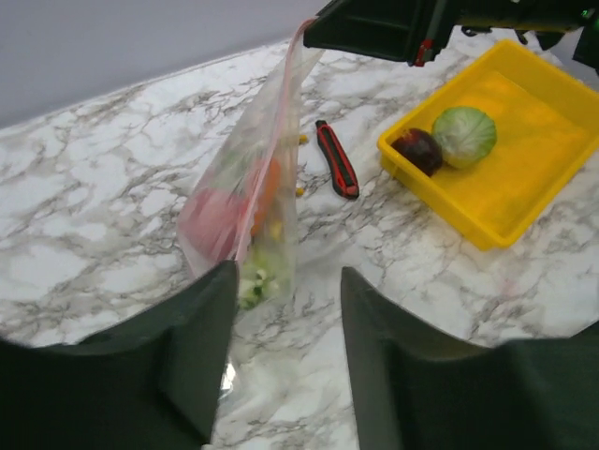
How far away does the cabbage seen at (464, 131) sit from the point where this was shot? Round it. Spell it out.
fifty-six centimetres
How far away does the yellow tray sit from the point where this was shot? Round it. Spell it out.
sixty-eight centimetres
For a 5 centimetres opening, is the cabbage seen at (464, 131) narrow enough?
no
